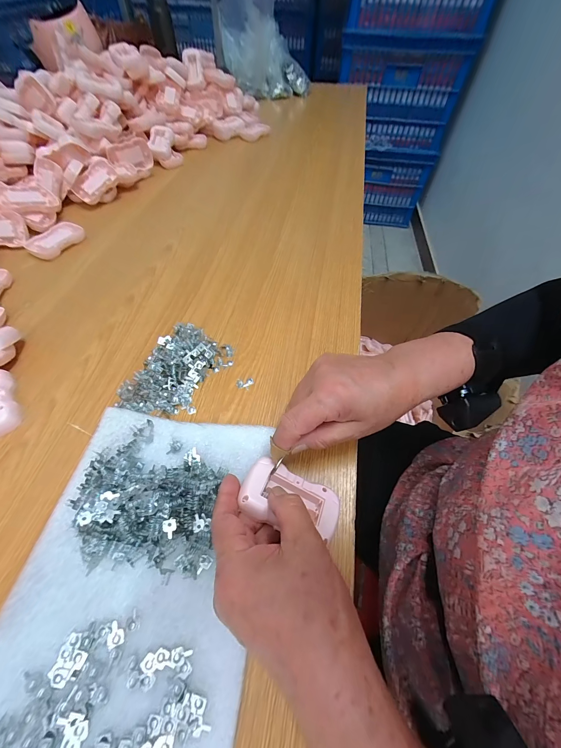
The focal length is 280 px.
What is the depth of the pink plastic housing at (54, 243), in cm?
48.9
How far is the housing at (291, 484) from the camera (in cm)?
24.3
